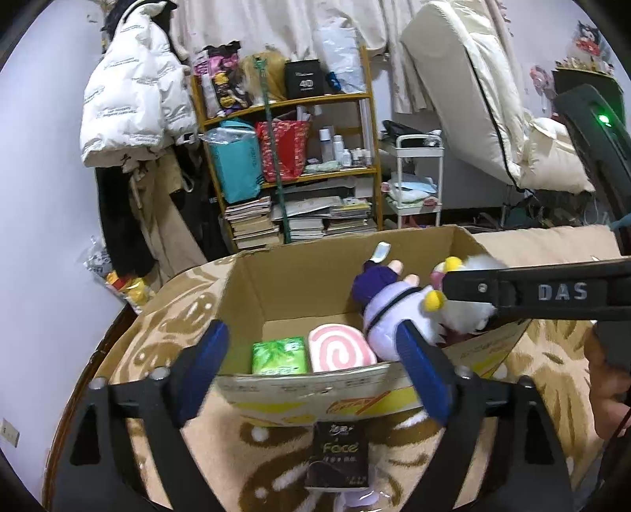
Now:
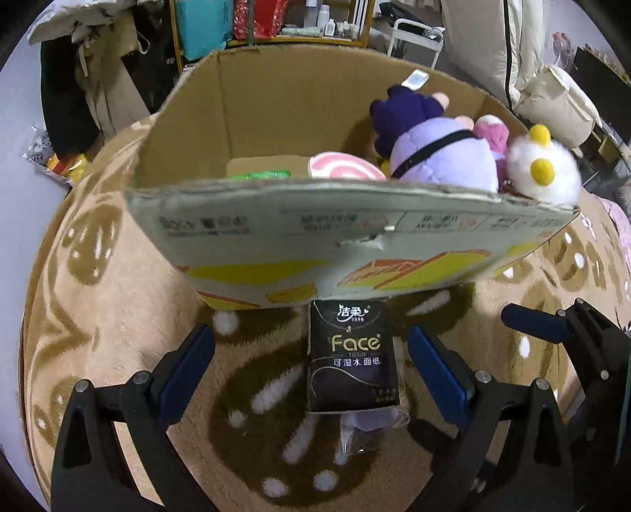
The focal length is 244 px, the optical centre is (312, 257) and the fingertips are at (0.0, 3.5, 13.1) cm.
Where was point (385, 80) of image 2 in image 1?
[364, 254]
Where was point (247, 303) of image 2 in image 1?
[274, 423]
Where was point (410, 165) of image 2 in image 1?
[370, 327]
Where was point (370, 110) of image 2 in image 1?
[354, 283]
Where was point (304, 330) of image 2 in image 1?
[312, 440]
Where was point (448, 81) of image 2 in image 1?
[417, 232]
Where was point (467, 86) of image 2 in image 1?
[433, 229]
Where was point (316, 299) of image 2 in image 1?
[318, 421]
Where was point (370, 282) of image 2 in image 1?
[349, 411]
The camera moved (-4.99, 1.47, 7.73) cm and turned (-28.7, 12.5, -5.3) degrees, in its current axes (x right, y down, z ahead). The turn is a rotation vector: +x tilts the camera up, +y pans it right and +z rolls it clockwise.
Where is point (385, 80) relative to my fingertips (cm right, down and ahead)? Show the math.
In image 1: (364, 254)
Lens distortion: too large to triangulate
Depth by eye ≈ 14.7 cm
Right of the camera ≈ 5.8 cm
Down from the camera ≈ -13.8 cm
From the fingertips = (right, down, depth) − fingertips = (5.8, -13.8, 14.7) − (0.0, 3.5, 13.1) = (5.8, -17.3, 1.6) cm
Between the fingers? no
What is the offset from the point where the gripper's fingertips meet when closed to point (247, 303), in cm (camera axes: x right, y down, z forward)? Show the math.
In image 1: (274, 423)
Lens distortion: too large to triangulate
Depth by eye ≈ 13.4 cm
Right of the camera ≈ -3.7 cm
Down from the camera ≈ 2.7 cm
From the fingertips = (right, down, depth) − fingertips = (-3.7, 2.7, 13.4) − (0.0, 3.5, 13.1) = (-3.7, -0.8, 0.3) cm
Between the fingers? maybe
